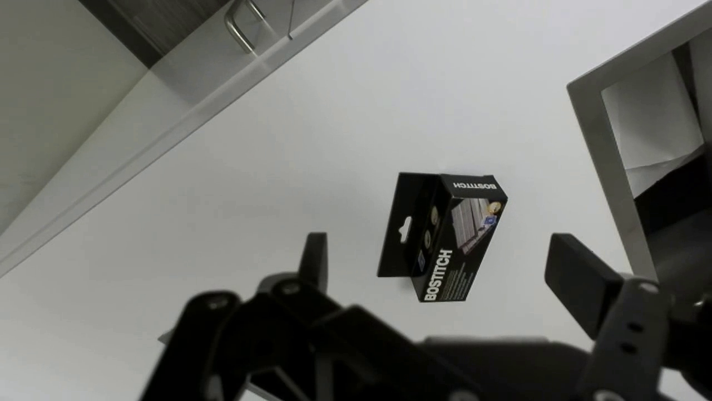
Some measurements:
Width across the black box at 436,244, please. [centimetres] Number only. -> 7.7
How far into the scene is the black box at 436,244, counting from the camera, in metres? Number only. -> 0.303
